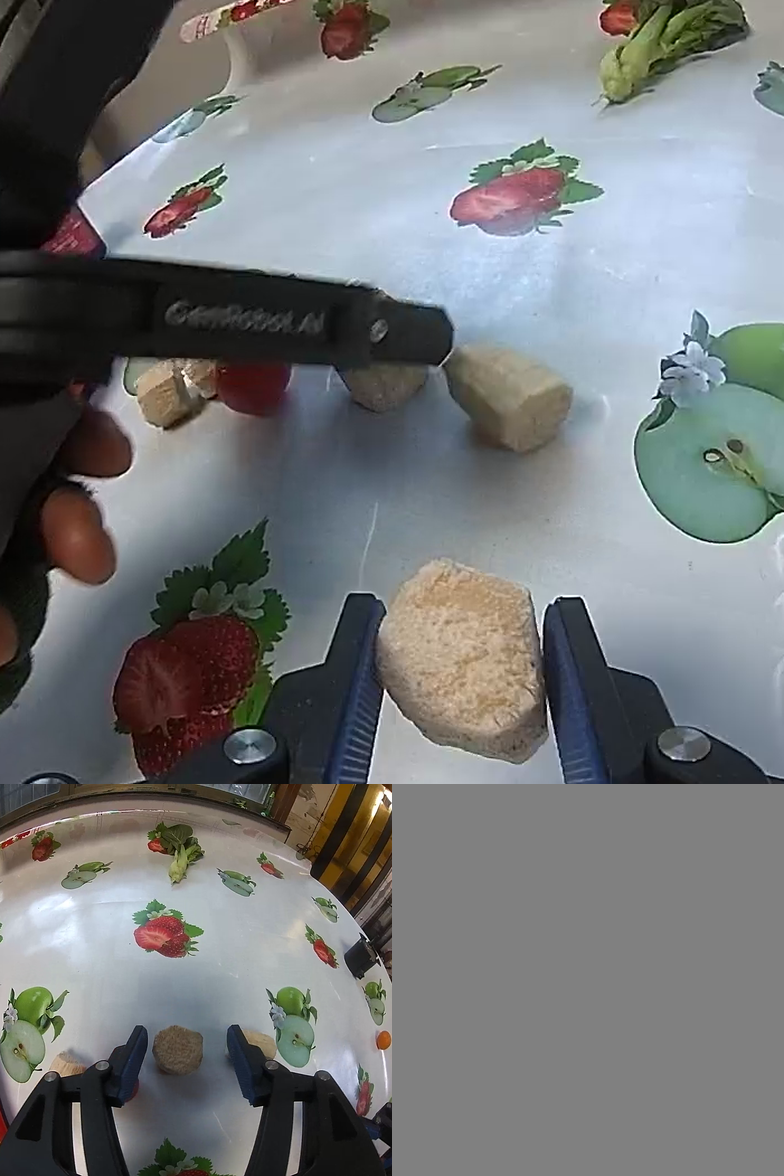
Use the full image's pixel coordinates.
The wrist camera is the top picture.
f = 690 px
Prompt: would the pale crumbly chunk at pixel [465, 683] be more than 2 in across
Return JSON.
Response: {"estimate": false}

Prompt: distance from the round red tomato at pixel [255, 386] to the pale crumbly chunk at pixel [465, 683] in inches? Return JSON.
Response: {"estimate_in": 7.2}

Prompt: Compare the depth of the pale crumbly chunk at pixel [465, 683] and the round red tomato at pixel [255, 386]. Which is farther? Return JSON.
Response: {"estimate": "round red tomato"}

